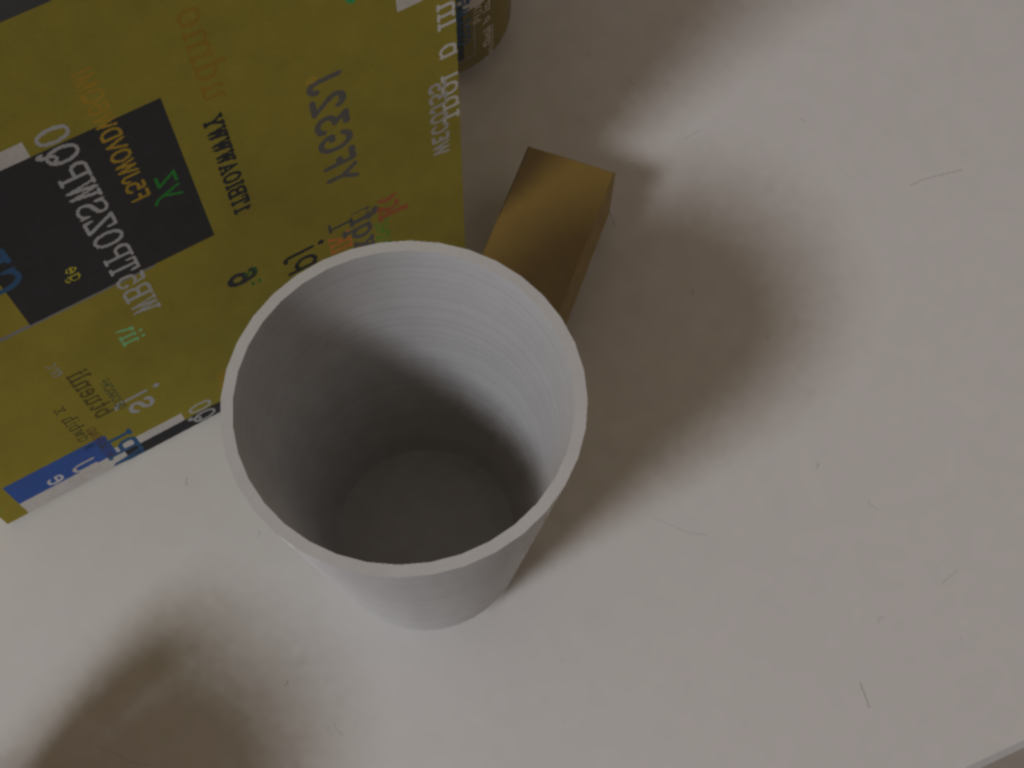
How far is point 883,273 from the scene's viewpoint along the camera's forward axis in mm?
443

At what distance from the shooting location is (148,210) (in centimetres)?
30.8

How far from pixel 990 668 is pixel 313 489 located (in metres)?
0.217

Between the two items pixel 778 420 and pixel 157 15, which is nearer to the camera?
pixel 157 15

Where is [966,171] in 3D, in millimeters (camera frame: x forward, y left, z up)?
(461, -170, 80)

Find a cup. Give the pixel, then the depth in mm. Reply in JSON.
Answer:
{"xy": [406, 424], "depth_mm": 392}

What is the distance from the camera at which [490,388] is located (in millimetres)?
362

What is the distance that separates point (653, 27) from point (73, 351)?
0.873ft

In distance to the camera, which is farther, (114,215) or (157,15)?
(114,215)

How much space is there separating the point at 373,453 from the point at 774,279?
157 millimetres

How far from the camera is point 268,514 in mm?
287

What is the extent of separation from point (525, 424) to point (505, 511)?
5.3 centimetres

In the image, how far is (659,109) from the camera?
1.546ft

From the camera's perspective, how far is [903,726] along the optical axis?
0.377 m

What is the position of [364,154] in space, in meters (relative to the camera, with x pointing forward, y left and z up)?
(0.340, 0.041, 0.063)

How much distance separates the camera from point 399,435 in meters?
0.397

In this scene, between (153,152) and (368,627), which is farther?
(368,627)

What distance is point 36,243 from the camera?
0.295 metres
